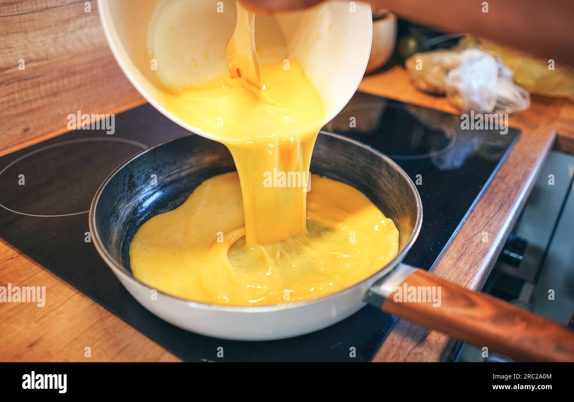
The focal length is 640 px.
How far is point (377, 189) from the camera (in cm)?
64.2
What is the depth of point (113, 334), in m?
0.499
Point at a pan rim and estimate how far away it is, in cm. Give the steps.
Pixel: (270, 307)
Edges: (95, 247), (417, 235)
Size in the image = √((417 − 95)² + (247 − 235)²) = 322 px
Real size ≈ 23.5 cm
Distance = focal length × real size / size in the image = 640 × 23.5 / 322 = 46.7 cm
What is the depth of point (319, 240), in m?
0.614
